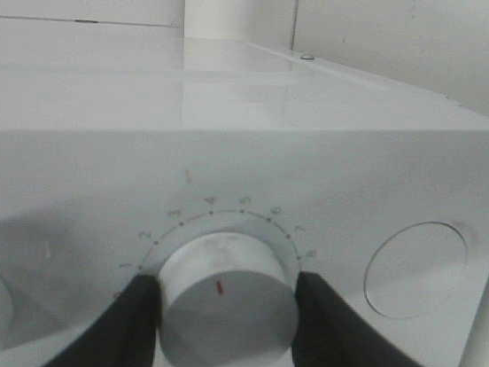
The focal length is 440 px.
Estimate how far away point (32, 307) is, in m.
0.112
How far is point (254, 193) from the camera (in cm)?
11.3
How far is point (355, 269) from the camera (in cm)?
12.7
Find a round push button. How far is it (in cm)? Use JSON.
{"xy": [415, 270], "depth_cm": 13.3}
